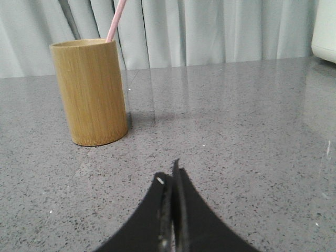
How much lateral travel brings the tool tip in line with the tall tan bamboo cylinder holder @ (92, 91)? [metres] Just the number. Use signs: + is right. -0.095
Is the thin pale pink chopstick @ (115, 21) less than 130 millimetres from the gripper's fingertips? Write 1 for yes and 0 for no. 0
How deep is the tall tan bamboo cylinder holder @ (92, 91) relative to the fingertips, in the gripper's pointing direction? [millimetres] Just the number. 212
